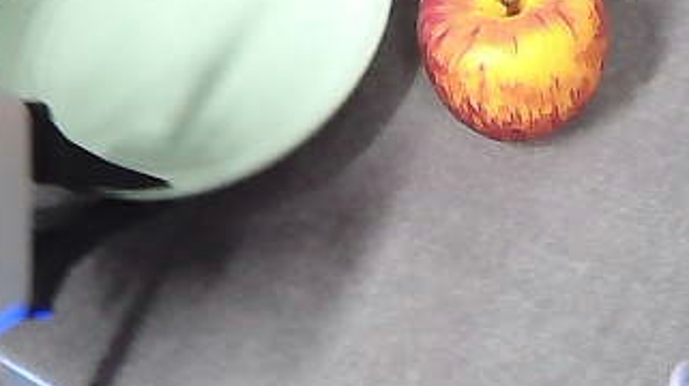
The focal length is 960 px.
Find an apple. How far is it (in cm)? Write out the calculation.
Location: (511, 31)
Opposite edges: (417, 35), (608, 35)
Span in the image = 608 - 417 = 191 px
True span ≈ 6.8 cm
Depth = focal length · true span / span in the image = 960 · 6.8 / 191 = 34.2 cm
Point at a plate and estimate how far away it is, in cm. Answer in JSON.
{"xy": [207, 5], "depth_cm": 47.1}
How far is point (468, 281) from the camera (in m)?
0.374
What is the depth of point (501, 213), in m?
0.381
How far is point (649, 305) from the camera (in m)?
0.349
